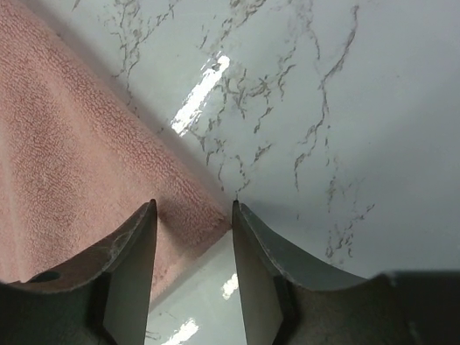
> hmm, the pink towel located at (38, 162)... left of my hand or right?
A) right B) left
B) left
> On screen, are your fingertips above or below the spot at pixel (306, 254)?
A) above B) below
A) above
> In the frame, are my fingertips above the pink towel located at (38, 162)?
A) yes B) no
B) no
